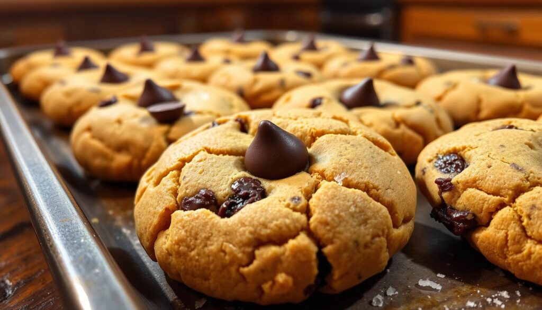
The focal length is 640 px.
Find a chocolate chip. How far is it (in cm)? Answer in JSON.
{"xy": [275, 153], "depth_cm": 16.9}
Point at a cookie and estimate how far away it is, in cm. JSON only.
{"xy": [274, 206], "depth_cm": 16.0}
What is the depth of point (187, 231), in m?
0.163
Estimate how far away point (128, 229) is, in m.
0.209
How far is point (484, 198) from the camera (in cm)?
17.3
